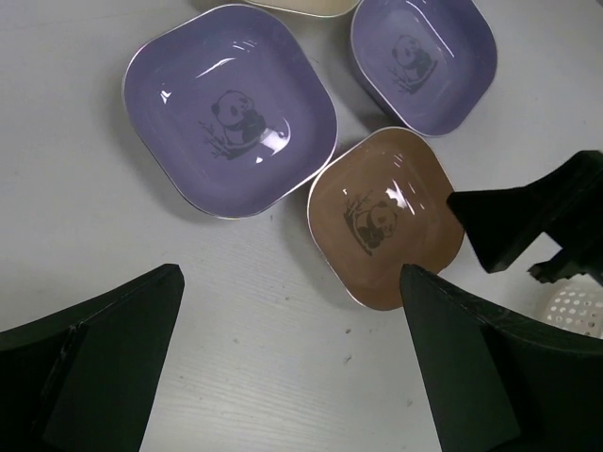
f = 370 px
the purple plate located at 229,104 forward offset from the jaw tips along the gripper's pointing direction: 19.1 centimeters
L/R of the purple plate located at 229,104 w.r.t. gripper: left
